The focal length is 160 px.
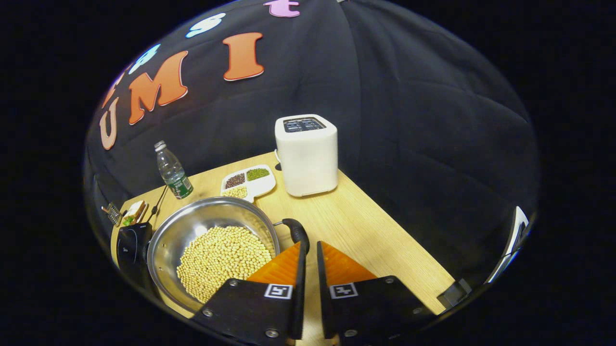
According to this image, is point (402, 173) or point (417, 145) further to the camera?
point (402, 173)

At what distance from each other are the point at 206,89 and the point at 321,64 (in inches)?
19.16

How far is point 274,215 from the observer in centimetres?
30.4

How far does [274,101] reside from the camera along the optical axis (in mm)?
552

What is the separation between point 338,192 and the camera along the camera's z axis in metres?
0.348

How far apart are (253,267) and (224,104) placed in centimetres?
61.4

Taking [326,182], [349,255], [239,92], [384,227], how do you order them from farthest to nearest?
1. [239,92]
2. [326,182]
3. [384,227]
4. [349,255]

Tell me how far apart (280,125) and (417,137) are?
1.780ft

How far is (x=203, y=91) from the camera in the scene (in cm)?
39.9

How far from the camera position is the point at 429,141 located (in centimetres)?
46.3

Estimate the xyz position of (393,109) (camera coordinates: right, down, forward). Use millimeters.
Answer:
(366, -331, 533)

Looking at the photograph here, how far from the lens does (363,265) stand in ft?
0.621

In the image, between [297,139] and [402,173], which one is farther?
[402,173]

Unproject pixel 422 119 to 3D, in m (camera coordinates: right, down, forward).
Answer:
(0.451, -0.258, 0.448)

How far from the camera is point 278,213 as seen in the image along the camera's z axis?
0.309 meters

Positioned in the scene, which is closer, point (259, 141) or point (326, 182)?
point (326, 182)

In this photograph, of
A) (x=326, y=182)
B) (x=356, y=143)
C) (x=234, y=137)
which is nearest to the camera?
(x=326, y=182)

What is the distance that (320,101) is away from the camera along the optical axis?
60.2 cm

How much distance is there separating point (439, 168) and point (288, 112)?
27.24 inches

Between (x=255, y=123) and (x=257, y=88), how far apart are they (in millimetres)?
170

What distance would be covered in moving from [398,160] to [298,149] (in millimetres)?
553

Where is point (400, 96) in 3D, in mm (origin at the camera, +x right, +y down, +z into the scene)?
(382, -379, 477)

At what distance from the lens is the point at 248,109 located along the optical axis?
531mm
